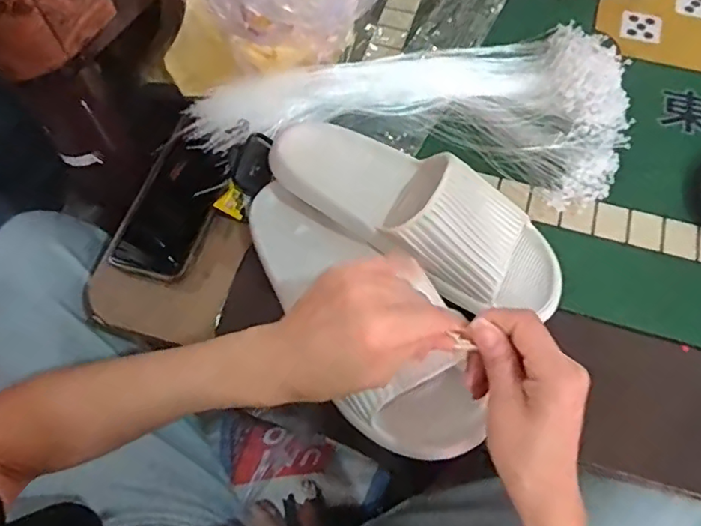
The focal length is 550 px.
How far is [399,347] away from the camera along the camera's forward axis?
0.319 meters

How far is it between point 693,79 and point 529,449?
0.515 meters

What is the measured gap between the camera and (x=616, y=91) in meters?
0.541

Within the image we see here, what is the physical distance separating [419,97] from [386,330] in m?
0.350

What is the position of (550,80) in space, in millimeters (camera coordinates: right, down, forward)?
(209, -190, 572)

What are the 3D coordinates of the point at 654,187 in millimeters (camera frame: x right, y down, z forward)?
(295, -73, 533)

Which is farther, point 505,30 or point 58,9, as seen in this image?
point 505,30

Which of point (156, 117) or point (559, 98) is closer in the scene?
point (559, 98)

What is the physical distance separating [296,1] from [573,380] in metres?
0.344

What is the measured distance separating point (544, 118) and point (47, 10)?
0.445 metres

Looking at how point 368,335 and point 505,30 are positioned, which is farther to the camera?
point 505,30

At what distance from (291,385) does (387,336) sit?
0.069 metres

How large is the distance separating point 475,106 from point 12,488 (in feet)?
1.723

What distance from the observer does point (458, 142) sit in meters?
0.556

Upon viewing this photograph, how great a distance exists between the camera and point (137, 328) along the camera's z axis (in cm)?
49.6

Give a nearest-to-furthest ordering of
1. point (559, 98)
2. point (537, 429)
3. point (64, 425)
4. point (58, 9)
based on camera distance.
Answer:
point (537, 429), point (64, 425), point (58, 9), point (559, 98)

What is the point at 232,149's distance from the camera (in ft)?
1.735

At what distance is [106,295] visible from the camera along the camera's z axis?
19.75 inches

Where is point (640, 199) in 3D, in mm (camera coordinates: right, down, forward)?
(278, -61, 525)

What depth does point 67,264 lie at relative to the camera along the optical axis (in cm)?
55.9

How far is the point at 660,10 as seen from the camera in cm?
65.1

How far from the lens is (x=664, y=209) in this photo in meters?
0.520

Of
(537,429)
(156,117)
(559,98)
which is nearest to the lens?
(537,429)
